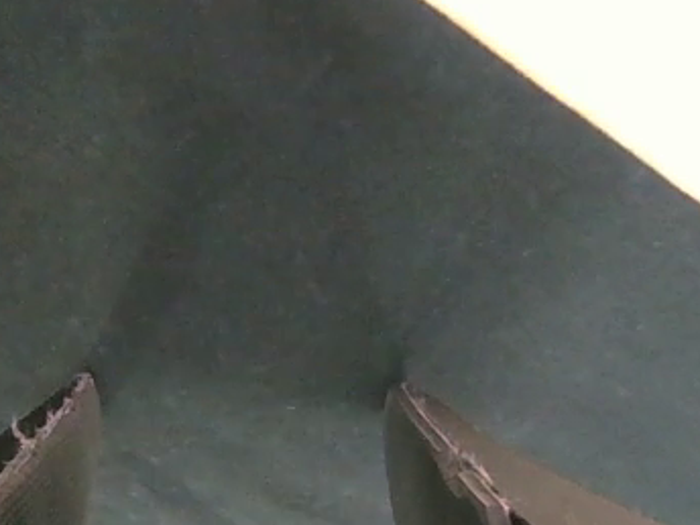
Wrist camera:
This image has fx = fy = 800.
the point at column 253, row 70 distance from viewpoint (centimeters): 13
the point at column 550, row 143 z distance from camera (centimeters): 14
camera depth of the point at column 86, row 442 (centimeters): 13
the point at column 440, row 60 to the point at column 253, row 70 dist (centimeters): 3
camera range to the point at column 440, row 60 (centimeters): 13
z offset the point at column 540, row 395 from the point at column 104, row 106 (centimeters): 4
